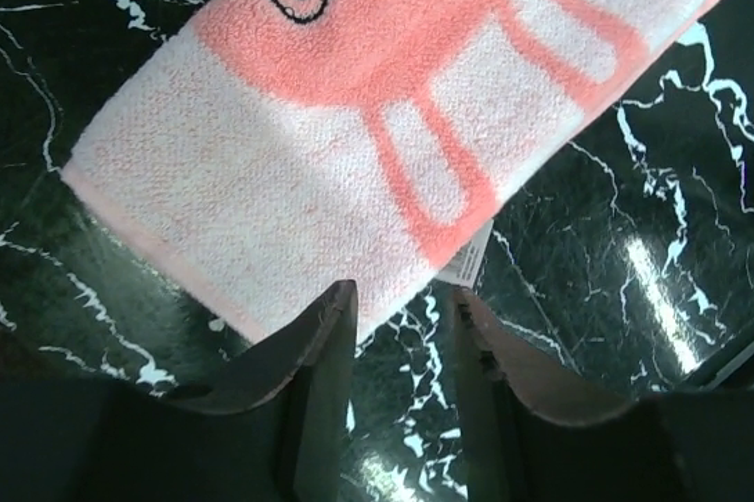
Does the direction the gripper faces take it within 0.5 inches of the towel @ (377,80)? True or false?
false

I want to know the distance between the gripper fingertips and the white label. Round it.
4 inches

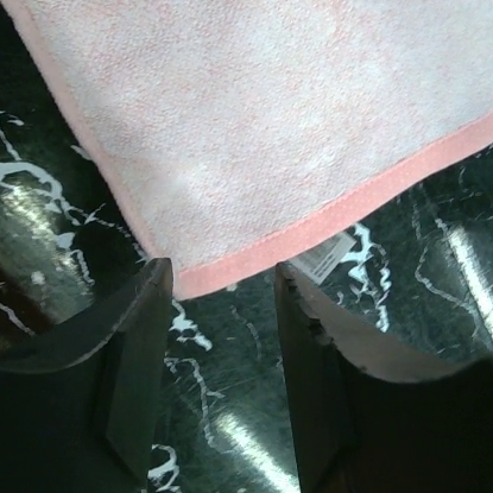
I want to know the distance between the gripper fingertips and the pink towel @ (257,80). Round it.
4 inches

